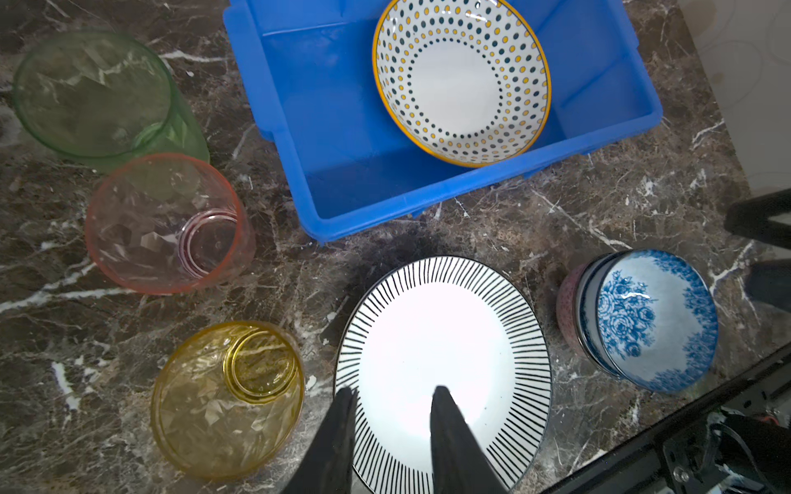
Ignoring sideways offset, the dotted plate located at <459, 60> is ahead of the fingertips along the gripper's axis by 12.6 inches.
The sideways and vertical offset from the gripper's axis to the dotted plate located at <459, 60> is 3.3 inches to the right and 4.9 inches up.
Along the gripper's pointing direction, the striped plate located at <443, 325> lies ahead of the fingertips by 6.1 inches.
Aligning the TCP with the striped plate located at <443, 325> requires a shift to the right.
